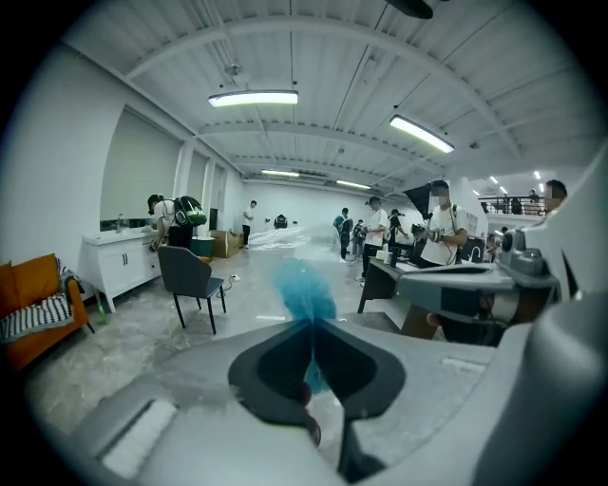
Report the depth value at pixel x=395, y=205. (in feet) 15.8ft or so.
Report the depth value at pixel x=233, y=287. (in feet) 6.4ft or so.
Report the depth value at pixel x=294, y=177. (in feet) 14.7ft or so.
Report the depth value at pixel x=327, y=203. (in feet) 15.8ft or so.
Report the depth value at pixel x=366, y=316. (in feet) 5.3ft or so.
Report the depth value at pixel x=240, y=236. (in feet) 13.7ft or so.
